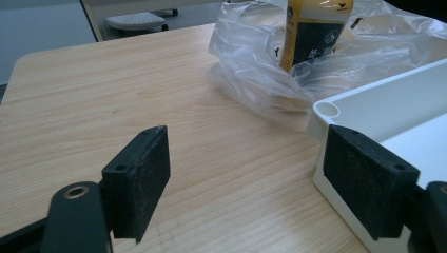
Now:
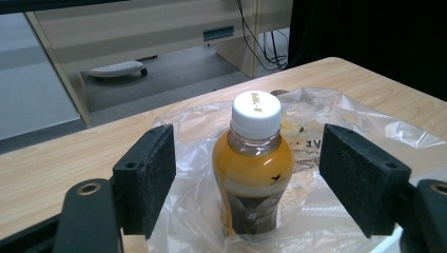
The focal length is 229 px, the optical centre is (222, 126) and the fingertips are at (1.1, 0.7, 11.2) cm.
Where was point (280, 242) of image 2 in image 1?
[340, 68]
